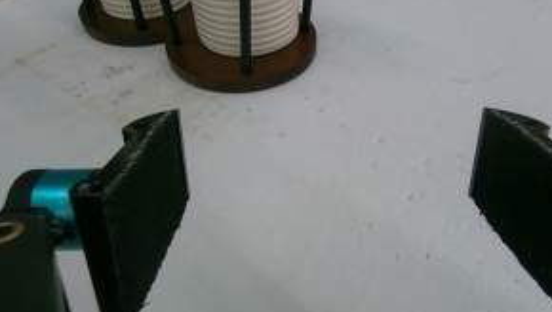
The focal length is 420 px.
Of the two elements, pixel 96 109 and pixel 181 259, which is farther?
pixel 96 109

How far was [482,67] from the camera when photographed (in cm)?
28.1

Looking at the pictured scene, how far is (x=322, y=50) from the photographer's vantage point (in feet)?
0.992

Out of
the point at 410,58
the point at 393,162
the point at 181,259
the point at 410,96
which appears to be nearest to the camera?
the point at 181,259

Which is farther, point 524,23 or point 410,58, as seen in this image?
point 524,23

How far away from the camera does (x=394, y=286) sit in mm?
172

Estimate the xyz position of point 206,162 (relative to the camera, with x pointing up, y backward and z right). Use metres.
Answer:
(-0.004, -0.228, -0.037)

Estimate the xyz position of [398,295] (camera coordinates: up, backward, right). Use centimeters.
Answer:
(-5.8, -16.9, 5.1)

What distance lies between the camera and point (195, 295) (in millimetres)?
174

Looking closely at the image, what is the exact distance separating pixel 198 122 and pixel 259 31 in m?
0.071

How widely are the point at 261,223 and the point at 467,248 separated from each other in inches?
3.75

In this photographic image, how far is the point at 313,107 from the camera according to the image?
25.7 cm

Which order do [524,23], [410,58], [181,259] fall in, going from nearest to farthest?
[181,259] → [410,58] → [524,23]

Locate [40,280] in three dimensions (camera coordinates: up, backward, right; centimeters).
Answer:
(-1.7, -5.9, -3.3)

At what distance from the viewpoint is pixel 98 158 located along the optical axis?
23.3 cm

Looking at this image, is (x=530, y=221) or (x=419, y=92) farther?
(x=419, y=92)

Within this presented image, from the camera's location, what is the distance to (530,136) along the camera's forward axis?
8.5cm

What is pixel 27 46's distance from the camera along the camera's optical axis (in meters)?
0.323

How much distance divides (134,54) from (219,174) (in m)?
0.142

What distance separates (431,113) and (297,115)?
0.268ft

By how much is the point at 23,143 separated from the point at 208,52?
0.409 ft

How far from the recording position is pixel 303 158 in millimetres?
226

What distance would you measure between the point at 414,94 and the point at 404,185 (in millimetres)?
79
